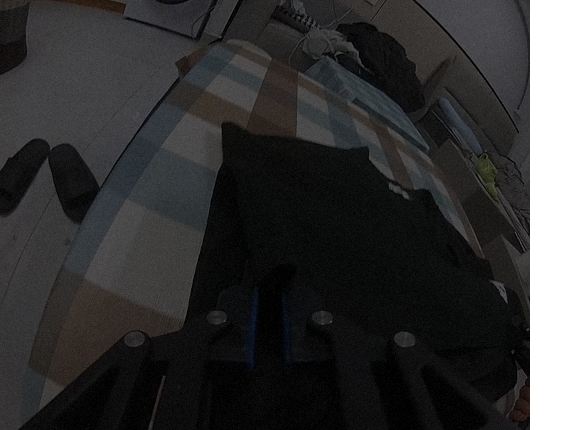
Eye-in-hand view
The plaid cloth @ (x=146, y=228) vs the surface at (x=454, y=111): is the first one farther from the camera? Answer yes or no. no
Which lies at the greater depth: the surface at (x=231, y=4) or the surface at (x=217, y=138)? the surface at (x=231, y=4)
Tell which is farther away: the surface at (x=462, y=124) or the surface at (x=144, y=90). the surface at (x=462, y=124)
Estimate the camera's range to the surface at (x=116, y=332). approximately 5.1 inches
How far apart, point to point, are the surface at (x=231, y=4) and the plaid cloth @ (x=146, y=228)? approximately 79.9 inches
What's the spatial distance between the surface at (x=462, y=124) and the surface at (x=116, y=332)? approximately 145.7 inches
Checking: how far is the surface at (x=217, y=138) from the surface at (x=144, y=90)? approximately 45.9 inches
